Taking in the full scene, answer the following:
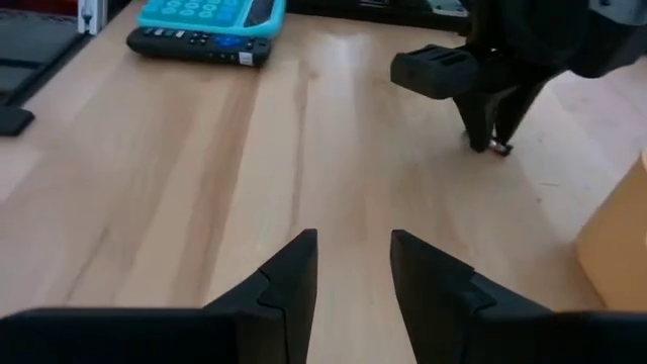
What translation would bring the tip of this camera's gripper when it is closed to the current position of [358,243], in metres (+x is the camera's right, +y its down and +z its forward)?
(0.011, 0.020, 0.103)

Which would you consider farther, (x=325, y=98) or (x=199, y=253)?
(x=325, y=98)

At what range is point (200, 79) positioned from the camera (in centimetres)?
31.2

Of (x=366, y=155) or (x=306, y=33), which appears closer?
(x=366, y=155)

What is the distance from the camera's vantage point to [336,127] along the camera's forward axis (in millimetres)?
286

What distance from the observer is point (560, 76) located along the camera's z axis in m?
0.395

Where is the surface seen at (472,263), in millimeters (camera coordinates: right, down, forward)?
(95, 52, 211)

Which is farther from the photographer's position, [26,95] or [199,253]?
[26,95]

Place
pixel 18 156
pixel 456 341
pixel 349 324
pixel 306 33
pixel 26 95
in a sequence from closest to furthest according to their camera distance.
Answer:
pixel 456 341 → pixel 349 324 → pixel 18 156 → pixel 26 95 → pixel 306 33

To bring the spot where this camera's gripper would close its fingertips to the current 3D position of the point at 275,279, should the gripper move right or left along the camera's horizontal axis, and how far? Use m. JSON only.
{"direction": "left", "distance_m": 0.021}

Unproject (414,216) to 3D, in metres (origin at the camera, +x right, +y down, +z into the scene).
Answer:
(0.063, 0.024, 0.231)

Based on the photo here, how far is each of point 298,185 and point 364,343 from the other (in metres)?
0.114

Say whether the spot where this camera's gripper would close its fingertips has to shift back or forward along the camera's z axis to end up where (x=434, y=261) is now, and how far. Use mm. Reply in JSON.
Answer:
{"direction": "back", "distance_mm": 29}

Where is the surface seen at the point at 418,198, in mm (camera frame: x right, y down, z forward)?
(69, 11, 242)

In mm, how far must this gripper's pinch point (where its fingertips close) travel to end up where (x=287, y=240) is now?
106

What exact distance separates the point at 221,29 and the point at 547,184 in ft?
1.106

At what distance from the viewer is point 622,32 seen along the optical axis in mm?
171

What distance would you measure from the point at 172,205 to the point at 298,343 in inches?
6.81

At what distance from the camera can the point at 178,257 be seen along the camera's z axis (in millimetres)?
192

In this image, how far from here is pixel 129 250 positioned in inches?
7.54

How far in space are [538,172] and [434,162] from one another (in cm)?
9.1

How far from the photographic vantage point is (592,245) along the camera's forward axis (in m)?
0.201

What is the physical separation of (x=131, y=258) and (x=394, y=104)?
0.830 feet

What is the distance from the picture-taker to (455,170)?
0.877 feet

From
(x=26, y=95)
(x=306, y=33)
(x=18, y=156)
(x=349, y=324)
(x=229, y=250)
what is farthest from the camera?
(x=306, y=33)

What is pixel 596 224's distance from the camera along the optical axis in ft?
0.657

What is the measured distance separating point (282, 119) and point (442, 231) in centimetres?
15.9
